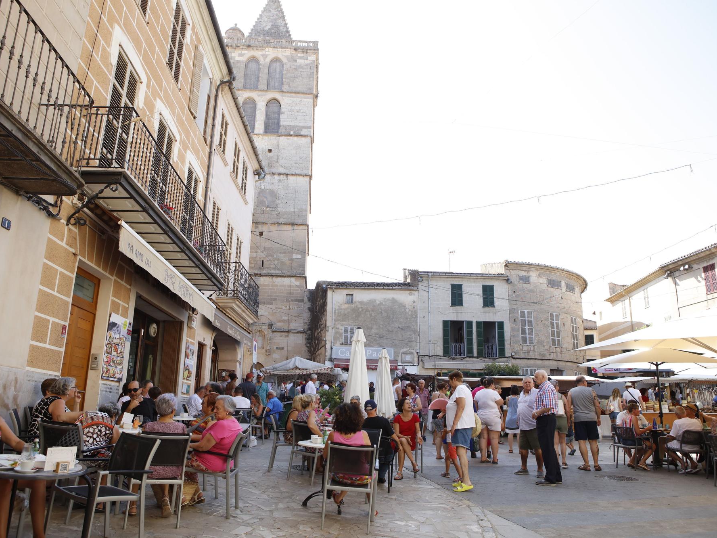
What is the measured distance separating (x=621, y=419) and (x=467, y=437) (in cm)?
514

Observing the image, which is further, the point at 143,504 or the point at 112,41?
the point at 112,41

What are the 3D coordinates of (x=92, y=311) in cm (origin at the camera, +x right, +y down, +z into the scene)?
(-423, 68, 853)

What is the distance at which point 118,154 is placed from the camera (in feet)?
29.4

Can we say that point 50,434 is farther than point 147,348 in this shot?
No

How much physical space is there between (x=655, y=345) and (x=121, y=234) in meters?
10.6

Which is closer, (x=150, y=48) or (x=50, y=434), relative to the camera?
(x=50, y=434)

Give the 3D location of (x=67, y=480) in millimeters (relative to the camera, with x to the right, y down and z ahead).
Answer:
(-2795, 2028, 5144)

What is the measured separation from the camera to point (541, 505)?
6940mm

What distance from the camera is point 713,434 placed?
9566mm

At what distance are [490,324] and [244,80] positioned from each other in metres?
25.5

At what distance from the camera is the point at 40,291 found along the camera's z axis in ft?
21.9

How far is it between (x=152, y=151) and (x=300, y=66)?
3531 centimetres

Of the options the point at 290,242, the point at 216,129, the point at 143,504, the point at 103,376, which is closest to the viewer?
the point at 143,504

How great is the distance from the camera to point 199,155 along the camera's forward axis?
13590 millimetres

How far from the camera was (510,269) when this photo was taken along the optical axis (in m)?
35.3

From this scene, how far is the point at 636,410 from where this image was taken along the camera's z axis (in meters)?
11.1

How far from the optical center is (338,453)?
19.0ft

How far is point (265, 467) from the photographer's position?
9.31 m

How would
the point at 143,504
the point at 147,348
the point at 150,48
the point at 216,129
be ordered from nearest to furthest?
the point at 143,504 → the point at 150,48 → the point at 147,348 → the point at 216,129

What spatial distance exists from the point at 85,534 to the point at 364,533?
2651 mm

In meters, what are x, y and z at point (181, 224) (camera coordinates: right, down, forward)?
(-3.65, -0.92, 11.12)

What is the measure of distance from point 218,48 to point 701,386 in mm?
26659
